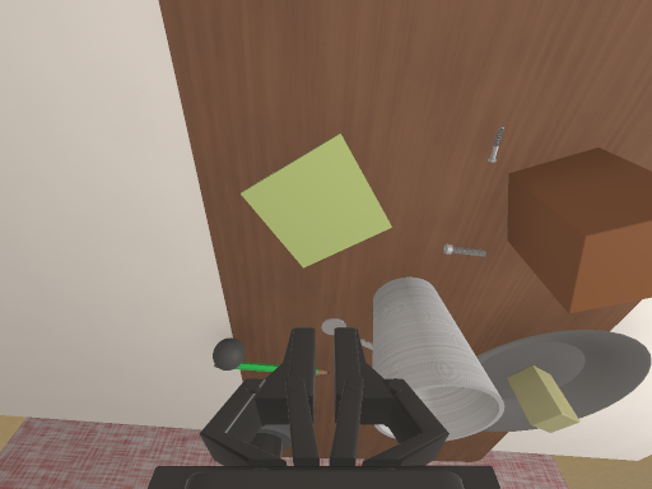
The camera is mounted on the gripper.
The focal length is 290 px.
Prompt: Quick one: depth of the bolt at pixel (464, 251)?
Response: 22.6 centimetres

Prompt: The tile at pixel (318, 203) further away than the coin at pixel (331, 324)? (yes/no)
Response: No

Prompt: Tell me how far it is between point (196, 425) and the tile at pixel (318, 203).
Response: 41.4 centimetres

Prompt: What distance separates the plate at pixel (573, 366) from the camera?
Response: 32.3 centimetres

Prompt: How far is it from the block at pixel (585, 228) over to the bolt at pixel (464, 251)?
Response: 8.9 centimetres

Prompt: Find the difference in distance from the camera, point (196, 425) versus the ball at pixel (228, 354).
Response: 15.3 centimetres

